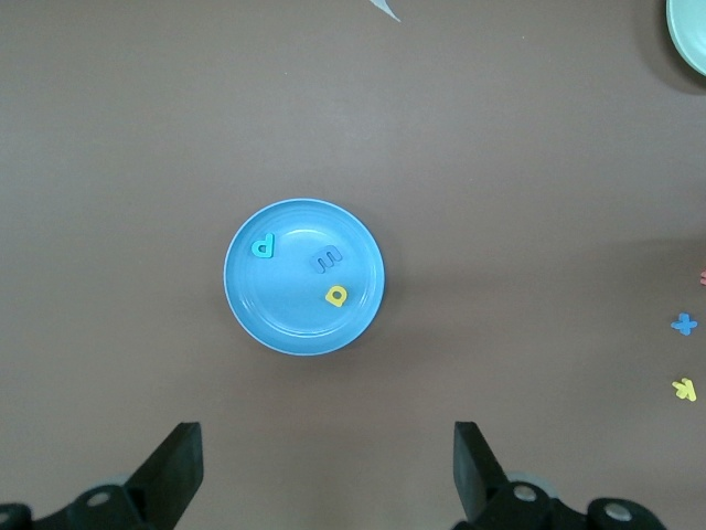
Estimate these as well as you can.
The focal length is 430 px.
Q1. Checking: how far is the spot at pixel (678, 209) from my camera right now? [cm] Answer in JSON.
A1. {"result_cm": 54.4}

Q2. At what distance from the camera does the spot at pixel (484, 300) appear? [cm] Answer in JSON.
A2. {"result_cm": 56.1}

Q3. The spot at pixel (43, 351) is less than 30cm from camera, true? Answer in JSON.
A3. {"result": false}

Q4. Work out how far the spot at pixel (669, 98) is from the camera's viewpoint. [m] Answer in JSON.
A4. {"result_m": 0.521}

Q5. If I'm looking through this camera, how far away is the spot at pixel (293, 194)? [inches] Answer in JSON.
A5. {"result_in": 21.0}

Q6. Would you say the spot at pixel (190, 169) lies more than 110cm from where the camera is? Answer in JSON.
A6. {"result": false}

